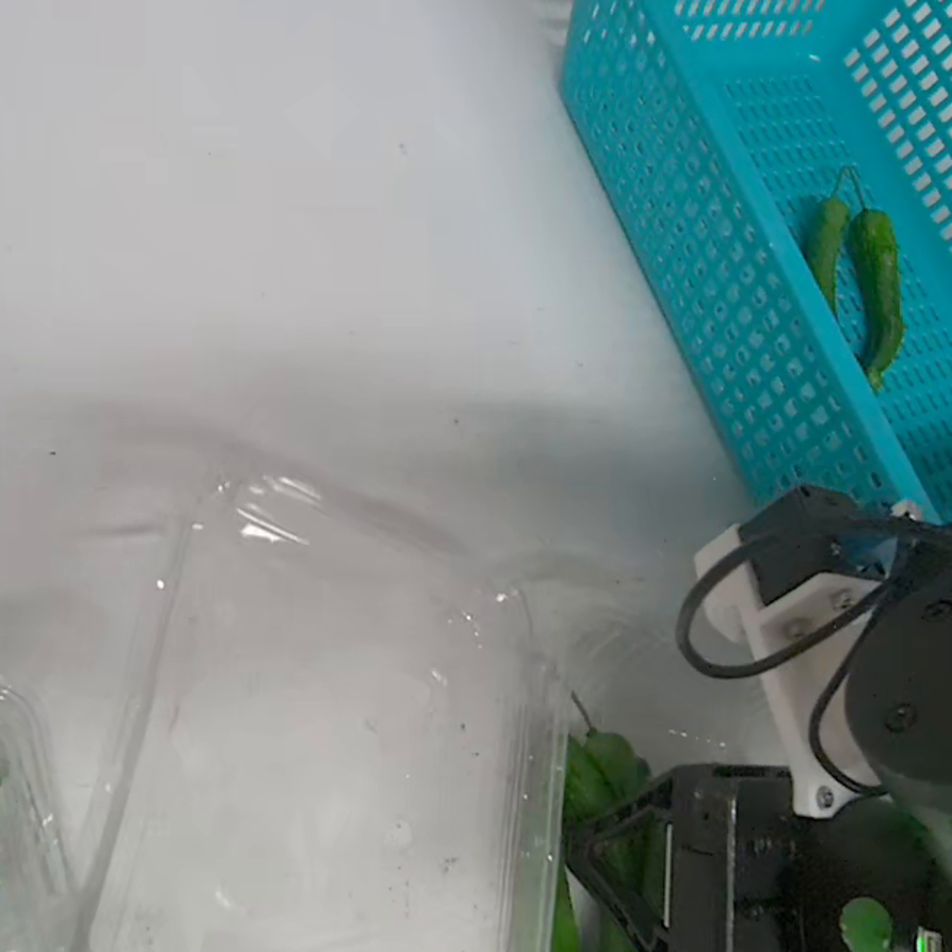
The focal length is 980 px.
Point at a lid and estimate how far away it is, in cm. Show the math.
Location: (303, 920)
Opposite edges: (127, 795), (510, 859)
Apparent size = √((510 - 127)² + (859 - 795)²) = 388 px
Actual size ≈ 13.7 cm
Depth = focal length · actual size / apparent size = 980 · 13.7 / 388 = 34.6 cm
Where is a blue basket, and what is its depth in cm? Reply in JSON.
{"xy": [817, 18], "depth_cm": 56.5}
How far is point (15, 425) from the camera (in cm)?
35.9
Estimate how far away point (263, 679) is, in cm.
35.4
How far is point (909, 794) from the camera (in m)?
0.180
